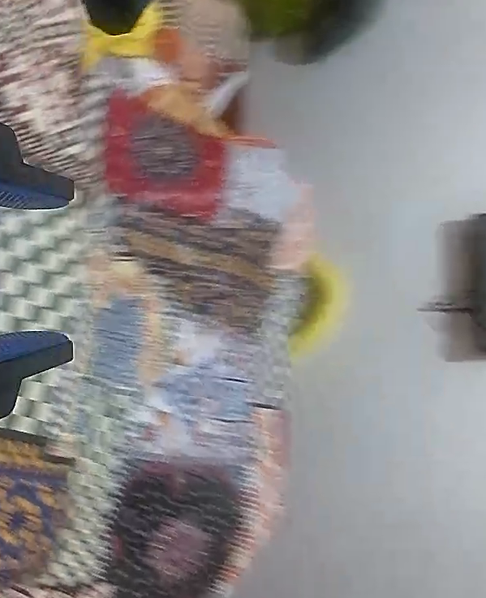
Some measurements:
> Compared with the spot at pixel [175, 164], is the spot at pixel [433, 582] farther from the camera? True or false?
True.
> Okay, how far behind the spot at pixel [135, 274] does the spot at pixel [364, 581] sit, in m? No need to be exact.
0.69
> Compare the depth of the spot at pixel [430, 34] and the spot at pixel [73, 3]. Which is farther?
spot at pixel [430, 34]
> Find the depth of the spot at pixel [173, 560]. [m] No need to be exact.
0.65
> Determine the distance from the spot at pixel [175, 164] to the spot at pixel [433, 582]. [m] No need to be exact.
1.32
